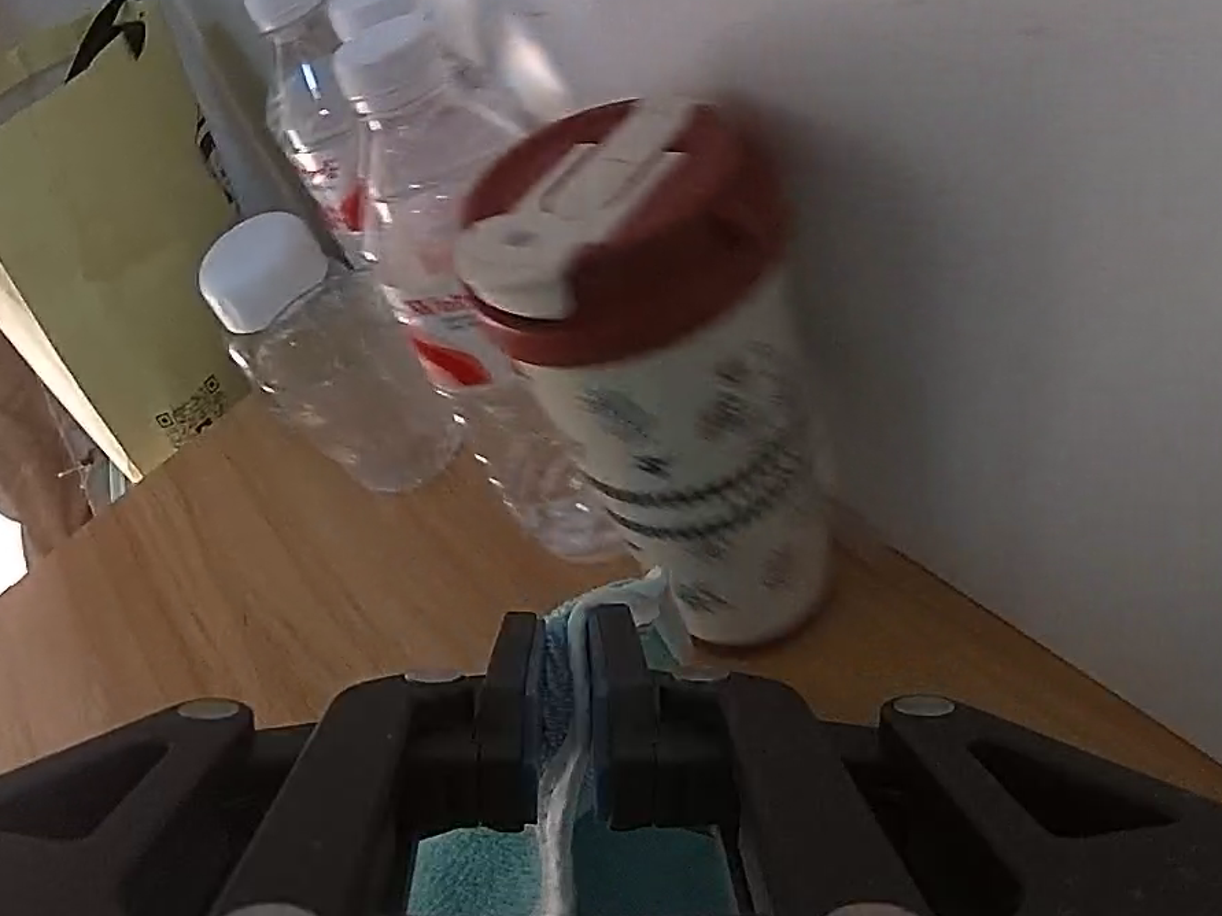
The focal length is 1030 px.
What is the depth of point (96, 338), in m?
0.564
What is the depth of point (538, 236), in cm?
25.5
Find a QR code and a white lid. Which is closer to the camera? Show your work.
QR code: at (207, 399), depth: about 60.6 cm
White lid: at (268, 258), depth: about 48.4 cm
Compare the depths: 48.4 < 60.6
Closer to the camera: white lid
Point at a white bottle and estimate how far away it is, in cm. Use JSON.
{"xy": [435, 133], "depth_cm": 31.9}
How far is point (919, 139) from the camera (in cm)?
23.2
